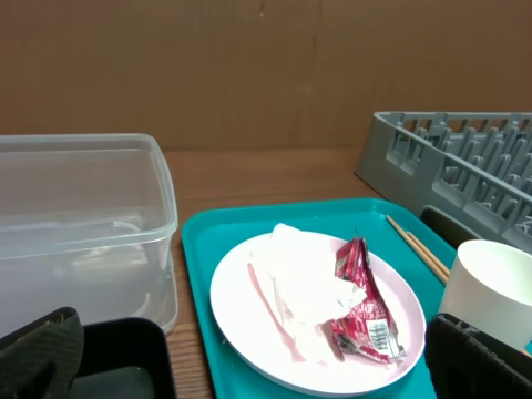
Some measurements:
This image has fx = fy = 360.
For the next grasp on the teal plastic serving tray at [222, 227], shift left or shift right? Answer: left
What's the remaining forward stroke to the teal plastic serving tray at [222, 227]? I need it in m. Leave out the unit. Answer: 0.297
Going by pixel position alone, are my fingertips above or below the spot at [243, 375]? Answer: above
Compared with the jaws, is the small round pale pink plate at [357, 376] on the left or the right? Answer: right
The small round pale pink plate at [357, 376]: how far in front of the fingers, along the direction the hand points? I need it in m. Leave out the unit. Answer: 0.111
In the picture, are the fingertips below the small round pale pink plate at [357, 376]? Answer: no
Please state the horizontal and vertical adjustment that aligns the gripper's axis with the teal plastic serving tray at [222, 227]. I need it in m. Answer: left 0.040, down 0.144
